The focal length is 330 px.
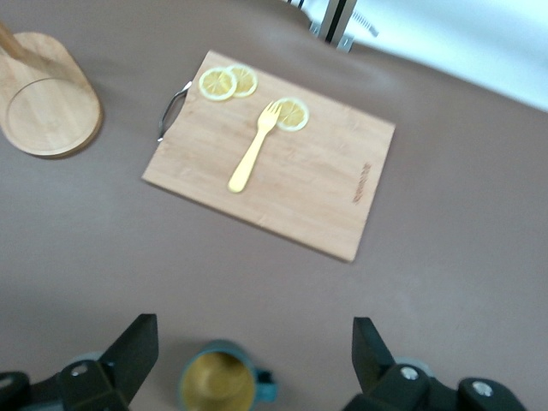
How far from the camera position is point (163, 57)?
54.5 cm

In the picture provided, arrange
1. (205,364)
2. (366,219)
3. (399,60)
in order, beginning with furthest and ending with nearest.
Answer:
(399,60), (366,219), (205,364)

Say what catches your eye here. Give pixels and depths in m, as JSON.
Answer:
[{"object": "cup", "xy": [218, 380], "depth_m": 0.425}]

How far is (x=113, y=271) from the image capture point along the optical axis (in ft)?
1.49

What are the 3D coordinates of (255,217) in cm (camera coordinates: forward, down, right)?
(48.1, 1.1, -3.0)

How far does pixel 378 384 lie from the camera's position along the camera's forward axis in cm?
10.2

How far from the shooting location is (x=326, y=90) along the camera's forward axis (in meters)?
0.55

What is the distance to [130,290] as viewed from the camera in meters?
0.45

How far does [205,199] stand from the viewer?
47.9cm

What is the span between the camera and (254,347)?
452mm

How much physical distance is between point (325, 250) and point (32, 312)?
0.40m

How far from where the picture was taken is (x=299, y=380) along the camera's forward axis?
44.8 cm

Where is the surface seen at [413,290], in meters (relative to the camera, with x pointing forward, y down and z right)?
(0.497, 0.122, 0.205)

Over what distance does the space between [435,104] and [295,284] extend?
0.40 m

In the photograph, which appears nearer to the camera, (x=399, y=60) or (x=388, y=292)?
(x=388, y=292)

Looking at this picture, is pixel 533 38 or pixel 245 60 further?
pixel 533 38

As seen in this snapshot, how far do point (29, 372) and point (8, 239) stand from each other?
0.579ft

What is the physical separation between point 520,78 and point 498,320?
1.500 ft
